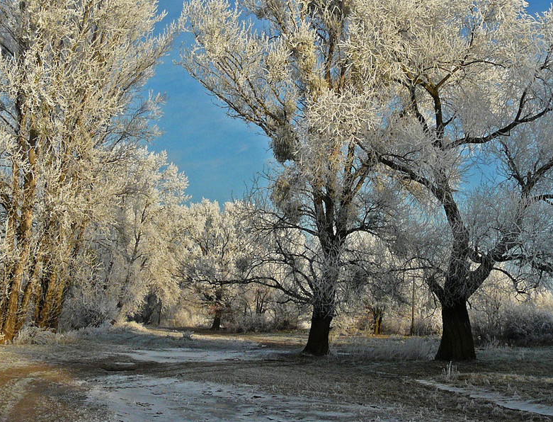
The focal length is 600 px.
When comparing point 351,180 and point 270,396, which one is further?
point 351,180

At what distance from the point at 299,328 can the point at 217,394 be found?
95.8ft

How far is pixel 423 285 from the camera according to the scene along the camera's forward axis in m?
14.2

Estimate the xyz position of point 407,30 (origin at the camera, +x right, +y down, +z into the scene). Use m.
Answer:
(3.17, -4.37, 14.03)

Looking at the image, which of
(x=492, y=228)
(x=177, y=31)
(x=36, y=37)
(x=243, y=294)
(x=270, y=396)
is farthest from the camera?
(x=243, y=294)

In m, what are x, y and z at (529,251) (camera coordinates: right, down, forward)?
(4.93, 0.75, 11.80)

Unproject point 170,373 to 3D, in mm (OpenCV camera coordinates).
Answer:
(-1930, 2939, 11352)

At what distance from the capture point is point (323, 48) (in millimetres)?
17106

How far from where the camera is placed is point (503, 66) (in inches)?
518

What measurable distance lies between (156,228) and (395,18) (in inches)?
882

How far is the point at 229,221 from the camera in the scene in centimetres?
4092

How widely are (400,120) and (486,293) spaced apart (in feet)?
16.1

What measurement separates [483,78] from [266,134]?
5950 mm

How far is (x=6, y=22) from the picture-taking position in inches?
605

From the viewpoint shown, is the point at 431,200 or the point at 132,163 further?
the point at 132,163

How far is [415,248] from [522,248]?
2235 mm

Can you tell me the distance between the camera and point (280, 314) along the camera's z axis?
36.9 m

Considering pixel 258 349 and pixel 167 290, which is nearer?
pixel 258 349

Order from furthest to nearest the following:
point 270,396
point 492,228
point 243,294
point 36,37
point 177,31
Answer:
point 243,294 > point 177,31 > point 36,37 > point 492,228 > point 270,396

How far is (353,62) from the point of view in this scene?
14.6 metres

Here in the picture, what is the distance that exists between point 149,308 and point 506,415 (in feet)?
124

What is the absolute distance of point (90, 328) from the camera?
23700 mm

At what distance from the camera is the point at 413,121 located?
13980 millimetres
